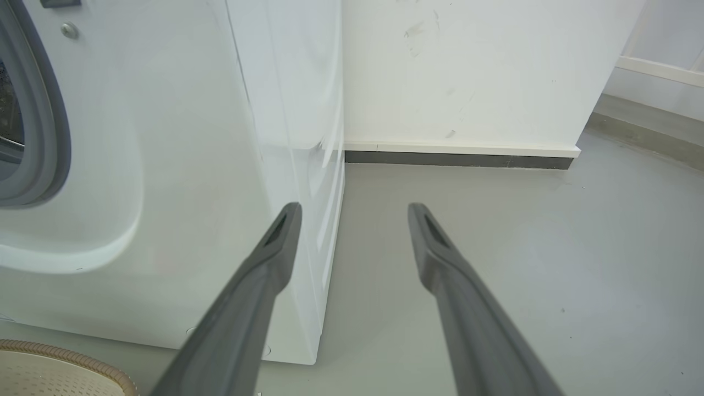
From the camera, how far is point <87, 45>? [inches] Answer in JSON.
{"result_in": 5.9}
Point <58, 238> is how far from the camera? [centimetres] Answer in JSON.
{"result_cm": 27.9}
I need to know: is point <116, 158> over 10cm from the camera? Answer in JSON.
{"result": true}
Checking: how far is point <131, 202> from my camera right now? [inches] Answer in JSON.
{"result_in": 8.9}
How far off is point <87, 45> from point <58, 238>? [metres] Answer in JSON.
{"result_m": 0.247}
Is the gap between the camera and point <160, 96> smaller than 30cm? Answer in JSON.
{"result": true}
